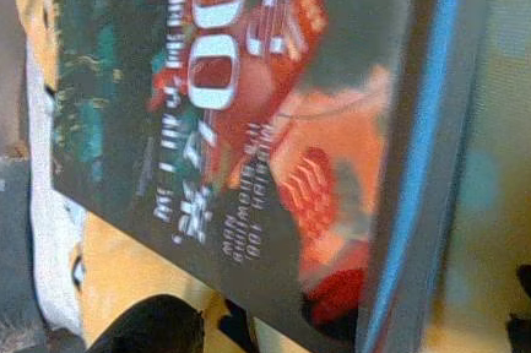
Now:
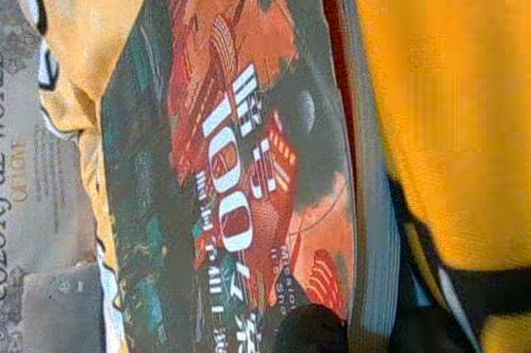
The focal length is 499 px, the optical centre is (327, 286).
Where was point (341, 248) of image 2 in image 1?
moved
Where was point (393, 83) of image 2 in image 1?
out of view
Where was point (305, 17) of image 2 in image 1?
out of view
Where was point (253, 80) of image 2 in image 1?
out of view
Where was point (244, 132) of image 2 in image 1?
out of view
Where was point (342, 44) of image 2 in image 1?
out of view
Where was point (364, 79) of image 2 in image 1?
out of view
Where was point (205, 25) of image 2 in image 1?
out of view
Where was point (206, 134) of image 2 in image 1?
out of view
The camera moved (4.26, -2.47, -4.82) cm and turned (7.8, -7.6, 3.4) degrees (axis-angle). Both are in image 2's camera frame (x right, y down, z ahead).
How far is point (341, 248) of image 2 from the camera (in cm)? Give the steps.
Same point in image 1: it moved, so can't triangulate
Estimated depth ≈ 9.7 cm
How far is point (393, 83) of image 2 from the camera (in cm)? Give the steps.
Same point in image 1: out of view, so can't triangulate
Estimated depth ≈ 7.9 cm
